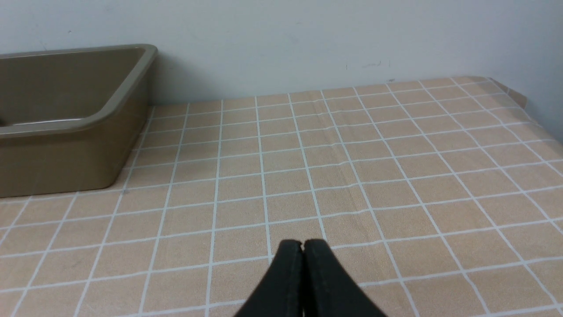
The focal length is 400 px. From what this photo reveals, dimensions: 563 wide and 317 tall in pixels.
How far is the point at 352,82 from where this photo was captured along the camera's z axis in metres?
0.587

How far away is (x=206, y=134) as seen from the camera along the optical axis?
494mm

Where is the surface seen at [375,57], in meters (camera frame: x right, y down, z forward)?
(0.121, -0.153, 0.567)

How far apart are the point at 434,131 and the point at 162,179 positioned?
0.310 meters

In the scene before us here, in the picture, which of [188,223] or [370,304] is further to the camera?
[188,223]

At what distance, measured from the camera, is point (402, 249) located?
0.321m

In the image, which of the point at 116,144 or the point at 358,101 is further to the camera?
the point at 358,101

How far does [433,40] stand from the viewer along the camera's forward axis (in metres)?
0.560

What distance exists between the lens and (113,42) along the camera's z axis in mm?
527

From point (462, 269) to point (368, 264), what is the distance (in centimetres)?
6.9

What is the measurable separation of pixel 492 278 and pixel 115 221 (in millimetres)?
321

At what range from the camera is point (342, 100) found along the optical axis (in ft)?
1.809

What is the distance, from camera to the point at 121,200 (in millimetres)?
397

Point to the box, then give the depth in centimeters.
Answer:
(65, 127), 33.6 centimeters

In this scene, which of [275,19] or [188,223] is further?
[275,19]

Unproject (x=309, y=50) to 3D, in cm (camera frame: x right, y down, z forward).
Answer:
(2.7, -16.0, 55.3)

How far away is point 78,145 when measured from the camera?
1.184 ft

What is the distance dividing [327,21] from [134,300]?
41.0cm
